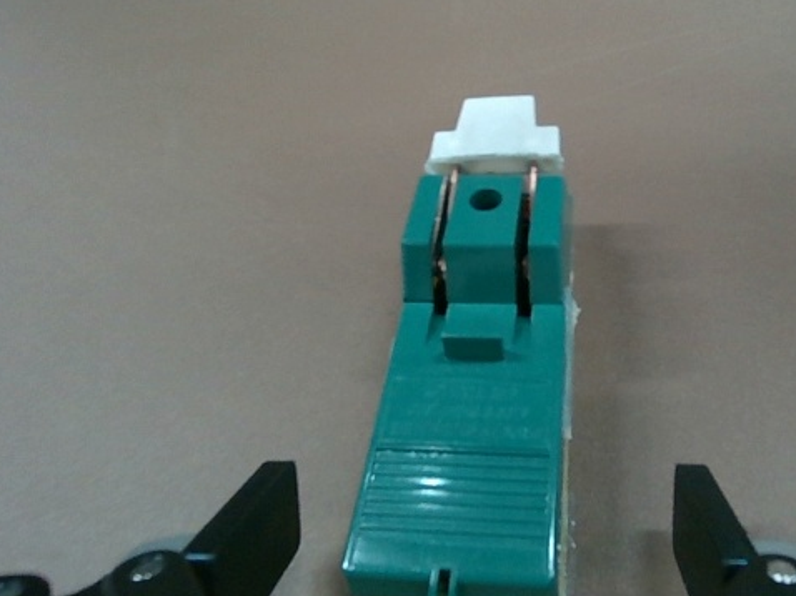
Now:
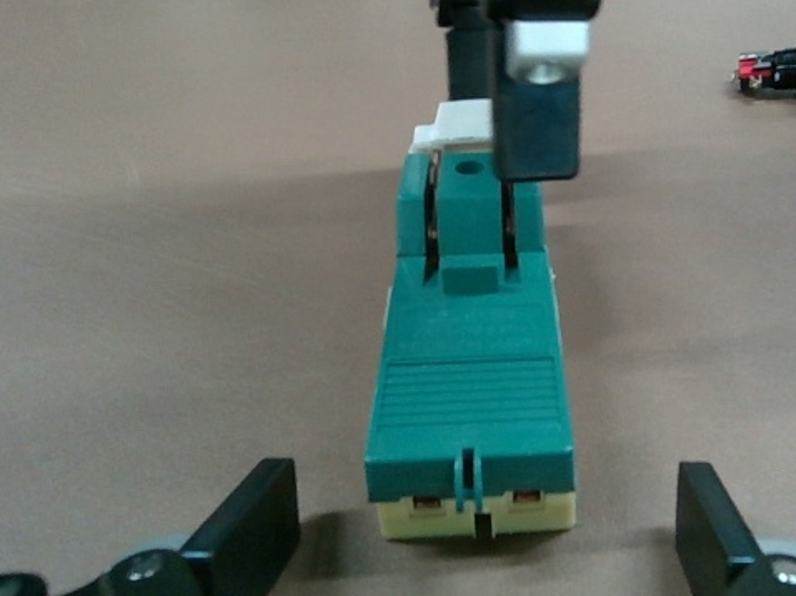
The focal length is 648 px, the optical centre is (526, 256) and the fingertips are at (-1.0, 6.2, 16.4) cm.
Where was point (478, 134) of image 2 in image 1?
[503, 149]
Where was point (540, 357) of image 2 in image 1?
[535, 453]
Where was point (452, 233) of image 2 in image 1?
[459, 282]
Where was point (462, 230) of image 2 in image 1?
[470, 279]
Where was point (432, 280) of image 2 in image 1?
[437, 332]
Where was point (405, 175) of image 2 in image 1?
[414, 208]
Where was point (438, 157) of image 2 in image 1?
[457, 175]
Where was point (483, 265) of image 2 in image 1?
[486, 335]
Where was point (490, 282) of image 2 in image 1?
[494, 350]
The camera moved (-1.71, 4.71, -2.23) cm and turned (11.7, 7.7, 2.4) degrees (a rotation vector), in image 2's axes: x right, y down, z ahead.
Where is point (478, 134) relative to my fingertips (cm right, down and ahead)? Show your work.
Match in image 1: (503, 149)
Lens distortion: small
With the camera's turn undone = (503, 149) rotated by (-11.7, -7.7, -2.4) degrees = (414, 285)
Shift in y = 285 − 134 = 151 px
Pixels from centre = 285 − 256 = 29 px
Depth = (focal length × move down − pixels from centre × move ahead) ÷ shift = (648 × 4.71 − 29 × (-2.23)) ÷ 151 = (3052.08 − (-64.67)) ÷ 151 = 3116.75 ÷ 151 = 20.6 cm
Right of the camera = (x − centre x) × depth ÷ focal length = (478 − 526) × 20.6 ÷ 648 = -1.5 cm
Down from the camera = (y − centre y) × depth ÷ focal length = (134 − 256) × 20.6 ÷ 648 = -3.9 cm
From the fingertips = (right, down, depth) − fingertips = (-1.5, -3.9, 20.6) − (-1.0, 6.2, 16.4) = (-0.5, -10.1, 4.2) cm
Between the fingers? no
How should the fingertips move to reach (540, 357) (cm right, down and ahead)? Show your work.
Match in image 1: (535, 453)
Lens distortion: small
With the camera's turn undone = (535, 453) rotated by (-11.7, -7.7, -2.4) degrees = (456, 613)
Shift in y = 613 − 357 = 256 px
Pixels from centre = 613 − 256 = 357 px
Depth = (focal length × move down − pixels from centre × move ahead) ÷ shift = (648 × 4.71 − 357 × (-2.23)) ÷ 256 = (3052.08 − (-796.11)) ÷ 256 = 3848.19 ÷ 256 = 15.0 cm
Right of the camera = (x − centre x) × depth ÷ focal length = (540 − 526) × 15.0 ÷ 648 = 0.3 cm
Down from the camera = (y − centre y) × depth ÷ focal length = (357 − 256) × 15.0 ÷ 648 = 2.3 cm
From the fingertips = (right, down, depth) − fingertips = (0.3, 2.3, 15.0) − (-1.0, 6.2, 16.4) = (1.3, -3.9, -1.4) cm
Between the fingers? no
